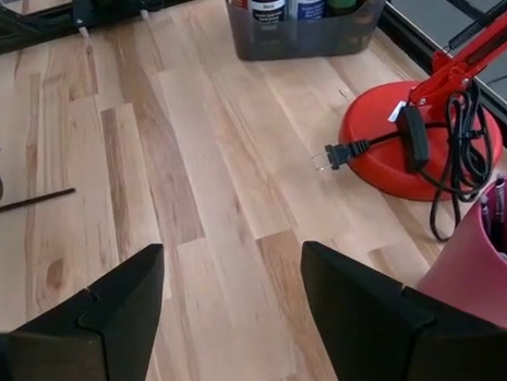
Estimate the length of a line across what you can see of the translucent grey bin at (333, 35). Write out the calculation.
Actual size ≈ 18.0 cm
Opposite edges: (232, 32), (375, 26)
Size in pixels = sqrt((375 - 232)^2 + (32 - 26)^2) = 143 px
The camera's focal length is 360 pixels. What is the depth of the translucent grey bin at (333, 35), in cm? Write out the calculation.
Depth = focal length * actual size / size in pixels = 360 * 18.0 / 143 = 45.3 cm
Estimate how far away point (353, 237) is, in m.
0.33
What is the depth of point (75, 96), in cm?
50.5
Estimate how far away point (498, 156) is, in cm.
33.1
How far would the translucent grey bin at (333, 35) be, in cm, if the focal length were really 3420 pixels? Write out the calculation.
Depth = focal length * actual size / size in pixels = 3420 * 18.0 / 143 = 430.5 cm
